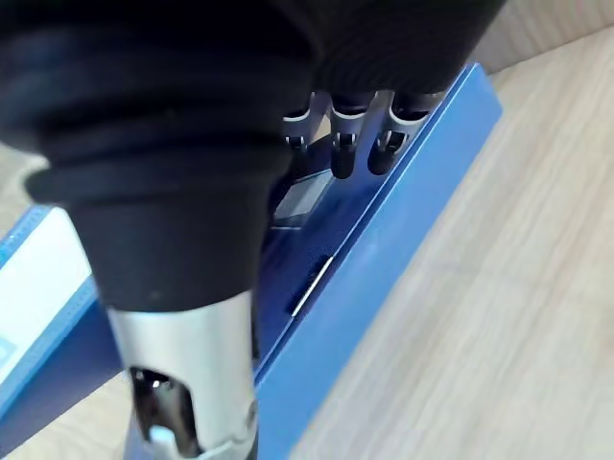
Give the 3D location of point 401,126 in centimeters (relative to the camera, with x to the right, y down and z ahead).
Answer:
(4.6, -5.0, 12.6)

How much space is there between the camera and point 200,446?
6.4 cm

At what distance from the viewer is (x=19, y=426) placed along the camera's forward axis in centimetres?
14.7

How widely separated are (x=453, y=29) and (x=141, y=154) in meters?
0.069

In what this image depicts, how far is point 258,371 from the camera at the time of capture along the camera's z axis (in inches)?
5.73

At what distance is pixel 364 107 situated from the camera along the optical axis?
13.3cm

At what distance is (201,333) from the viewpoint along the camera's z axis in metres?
0.058

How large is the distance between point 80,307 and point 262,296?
3.82 inches

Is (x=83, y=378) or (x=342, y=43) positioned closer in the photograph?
(x=342, y=43)

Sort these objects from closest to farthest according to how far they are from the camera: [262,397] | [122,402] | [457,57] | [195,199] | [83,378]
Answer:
[195,199]
[457,57]
[262,397]
[83,378]
[122,402]

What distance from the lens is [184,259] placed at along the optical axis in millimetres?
55

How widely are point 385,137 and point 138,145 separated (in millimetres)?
116

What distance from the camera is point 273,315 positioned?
0.165 metres

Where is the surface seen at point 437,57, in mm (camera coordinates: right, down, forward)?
(33, -43, 67)

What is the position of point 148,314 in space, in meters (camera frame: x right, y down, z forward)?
(-0.030, 0.014, 0.057)

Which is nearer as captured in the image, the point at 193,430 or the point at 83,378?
the point at 193,430

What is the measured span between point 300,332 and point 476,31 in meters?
0.130

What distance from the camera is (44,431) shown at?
0.961 ft

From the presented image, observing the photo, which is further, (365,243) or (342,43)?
(365,243)

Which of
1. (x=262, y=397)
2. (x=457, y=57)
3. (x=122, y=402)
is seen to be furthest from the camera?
(x=122, y=402)

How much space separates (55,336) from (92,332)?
0.064ft

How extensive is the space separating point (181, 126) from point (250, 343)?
0.049 m

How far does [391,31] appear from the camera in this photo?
2.24 inches
